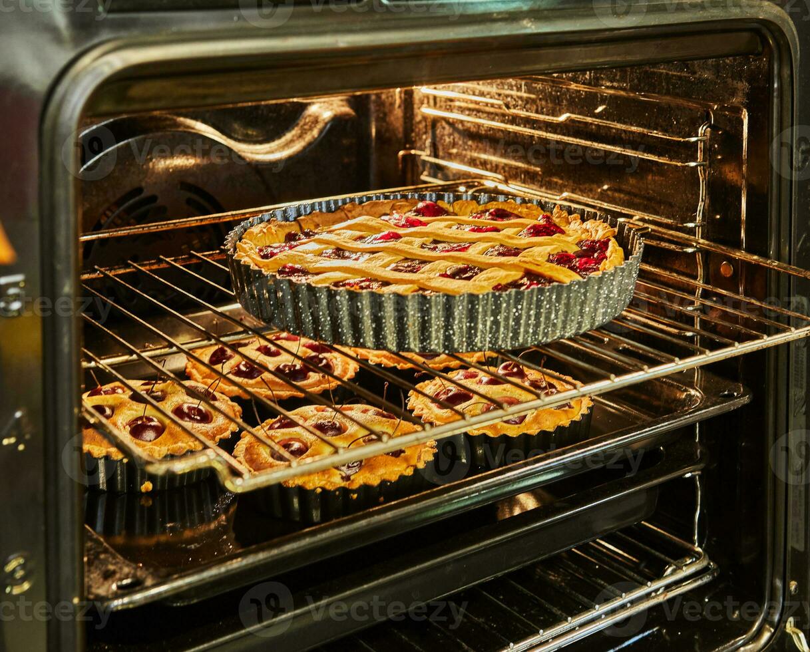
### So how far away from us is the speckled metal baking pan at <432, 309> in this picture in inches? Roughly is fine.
approx. 37 in

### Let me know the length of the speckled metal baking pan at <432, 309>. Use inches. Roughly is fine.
approx. 10 in

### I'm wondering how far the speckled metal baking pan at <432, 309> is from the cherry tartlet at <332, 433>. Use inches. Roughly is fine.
approx. 5 in

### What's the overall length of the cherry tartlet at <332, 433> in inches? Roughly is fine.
approx. 5 in

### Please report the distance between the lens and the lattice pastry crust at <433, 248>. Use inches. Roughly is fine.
approx. 41 in

